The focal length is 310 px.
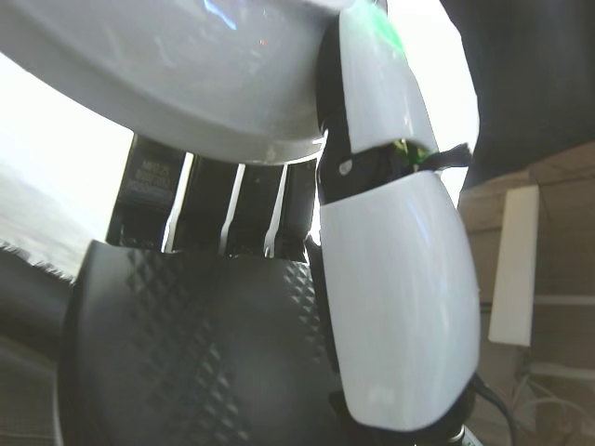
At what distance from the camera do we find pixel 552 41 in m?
0.726

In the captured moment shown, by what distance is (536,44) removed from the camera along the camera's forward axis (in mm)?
738
